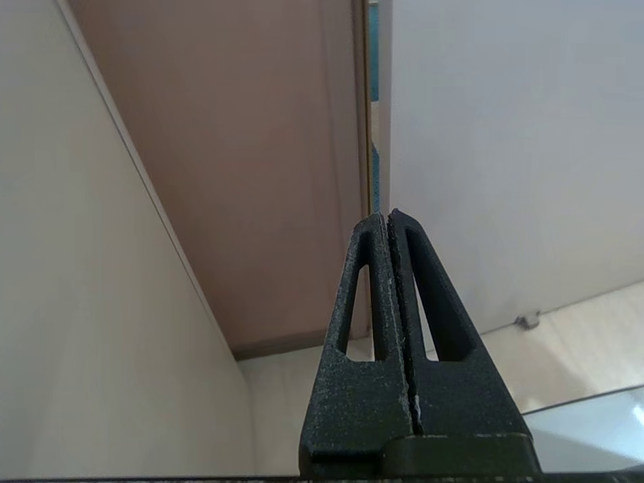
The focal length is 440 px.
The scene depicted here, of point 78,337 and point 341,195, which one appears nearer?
point 78,337

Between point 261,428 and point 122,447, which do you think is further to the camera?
point 261,428

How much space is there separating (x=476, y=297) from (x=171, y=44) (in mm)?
656

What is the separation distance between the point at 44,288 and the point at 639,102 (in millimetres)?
719

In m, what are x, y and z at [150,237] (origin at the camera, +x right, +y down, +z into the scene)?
(-0.198, -0.004, 0.519)

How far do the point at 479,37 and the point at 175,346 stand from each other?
0.487m

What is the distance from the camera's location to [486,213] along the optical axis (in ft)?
2.178

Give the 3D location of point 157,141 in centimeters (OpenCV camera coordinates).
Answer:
(-22.0, -13.4, 60.4)

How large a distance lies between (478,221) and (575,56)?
0.260 metres

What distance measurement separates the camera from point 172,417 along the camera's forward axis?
449mm

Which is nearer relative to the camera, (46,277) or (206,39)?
(46,277)

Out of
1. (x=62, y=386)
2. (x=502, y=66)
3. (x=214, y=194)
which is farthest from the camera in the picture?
(x=214, y=194)

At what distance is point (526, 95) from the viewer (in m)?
0.530

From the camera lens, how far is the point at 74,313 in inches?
12.35

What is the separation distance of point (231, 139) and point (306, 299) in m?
0.388

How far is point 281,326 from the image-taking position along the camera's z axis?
3.080 ft

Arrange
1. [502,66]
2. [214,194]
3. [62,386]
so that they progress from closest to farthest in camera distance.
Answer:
[62,386]
[502,66]
[214,194]

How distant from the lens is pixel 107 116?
1.535 ft

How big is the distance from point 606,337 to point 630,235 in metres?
0.206

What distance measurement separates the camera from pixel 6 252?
0.257 meters

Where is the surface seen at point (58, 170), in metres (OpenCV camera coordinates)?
(-0.196, -0.053, 0.336)

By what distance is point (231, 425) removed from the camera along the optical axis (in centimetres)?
68.2

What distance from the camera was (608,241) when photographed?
0.805 metres
